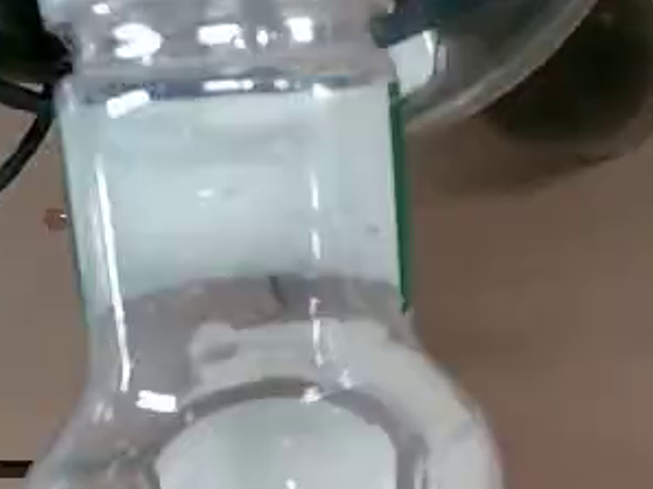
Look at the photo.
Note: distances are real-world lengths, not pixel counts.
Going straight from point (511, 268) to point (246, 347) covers 0.415 meters.
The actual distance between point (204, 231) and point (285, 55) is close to 0.025 meters.
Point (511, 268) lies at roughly 0.506 meters from the camera.
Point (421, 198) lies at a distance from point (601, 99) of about 0.191 meters.
